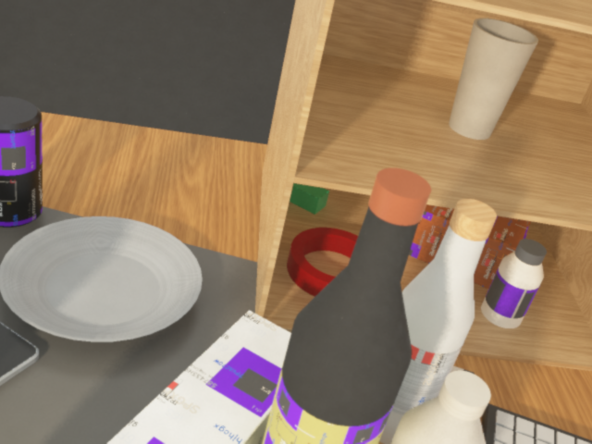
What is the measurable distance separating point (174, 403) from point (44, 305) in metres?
0.214

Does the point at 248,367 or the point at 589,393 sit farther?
the point at 589,393

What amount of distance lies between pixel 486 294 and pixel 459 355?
113 millimetres

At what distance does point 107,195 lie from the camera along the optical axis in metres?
0.829

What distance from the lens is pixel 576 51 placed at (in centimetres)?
84.5

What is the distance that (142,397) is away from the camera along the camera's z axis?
1.965 ft

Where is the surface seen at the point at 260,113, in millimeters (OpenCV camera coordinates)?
(-139, -425, 2745)

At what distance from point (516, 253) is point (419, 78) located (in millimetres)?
253

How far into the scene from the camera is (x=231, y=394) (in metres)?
0.522

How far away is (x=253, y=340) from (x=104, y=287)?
0.198 m

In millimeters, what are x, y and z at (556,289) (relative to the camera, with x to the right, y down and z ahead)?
(317, 82, 838)

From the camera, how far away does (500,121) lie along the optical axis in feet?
2.569

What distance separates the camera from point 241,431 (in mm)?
497

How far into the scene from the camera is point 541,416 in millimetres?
667

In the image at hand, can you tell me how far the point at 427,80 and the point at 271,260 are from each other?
339 millimetres

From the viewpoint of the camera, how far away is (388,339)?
40.0cm

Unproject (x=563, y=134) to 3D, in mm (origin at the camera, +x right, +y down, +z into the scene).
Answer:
(308, -101, 789)

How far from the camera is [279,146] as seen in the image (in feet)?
2.361

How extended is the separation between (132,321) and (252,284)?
0.138m
